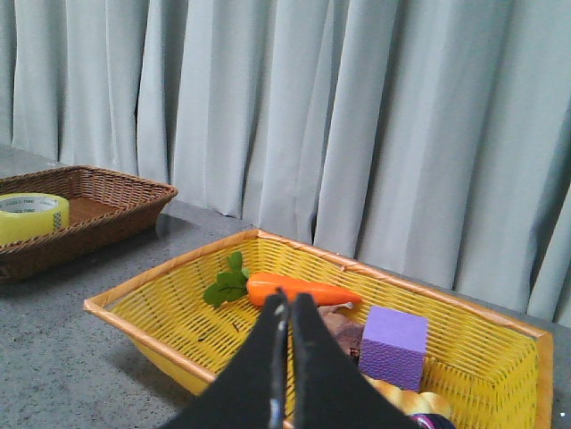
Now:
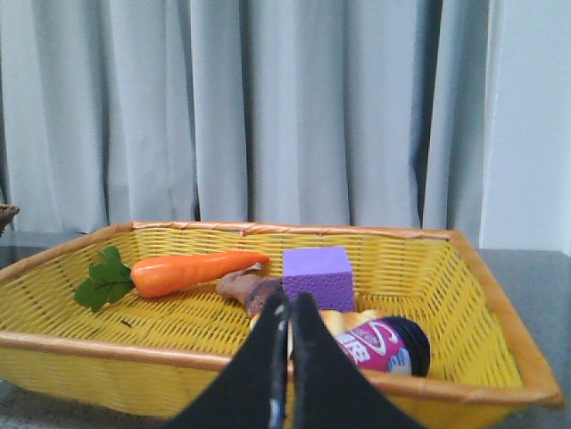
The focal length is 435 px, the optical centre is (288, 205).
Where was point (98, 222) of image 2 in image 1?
[234, 208]
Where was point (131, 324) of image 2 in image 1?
[239, 329]
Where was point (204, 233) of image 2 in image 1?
[312, 259]
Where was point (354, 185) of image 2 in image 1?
[469, 234]
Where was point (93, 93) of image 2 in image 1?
[250, 101]
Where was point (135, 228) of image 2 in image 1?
[258, 236]
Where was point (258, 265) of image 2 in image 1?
[349, 305]
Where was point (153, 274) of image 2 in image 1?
[264, 289]
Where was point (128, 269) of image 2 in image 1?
[246, 279]
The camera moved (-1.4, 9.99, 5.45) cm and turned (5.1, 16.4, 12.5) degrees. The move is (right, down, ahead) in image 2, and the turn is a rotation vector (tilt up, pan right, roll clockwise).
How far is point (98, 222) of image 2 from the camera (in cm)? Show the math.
Same point in image 1: (234, 208)
Lens distortion: small
Without the rotation = (234, 208) rotated by (-5.1, -16.4, -12.5) degrees = (106, 276)
Parallax in y = 276 - 222 = 54 px
Pixels from centre = 276 - 205 = 71 px
Depth = (focal length · move down - pixels from centre · move ahead) / parallax = (435 · 9.99 - 71 · 5.45) / 54 = (4345.65 - 386.95) / 54 = 3958.7 / 54 = 73.3 cm
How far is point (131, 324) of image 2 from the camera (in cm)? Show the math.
Same point in image 1: (239, 329)
Lens distortion: small
Without the rotation = (239, 329) rotated by (-5.1, -16.4, -12.5) degrees = (139, 405)
Parallax in y = 405 - 324 = 81 px
Pixels from centre = 405 - 205 = 200 px
Depth = (focal length · move down - pixels from centre · move ahead) / parallax = (435 · 9.99 - 200 · 5.45) / 81 = (4345.65 - 1090) / 81 = 3255.65 / 81 = 40.2 cm
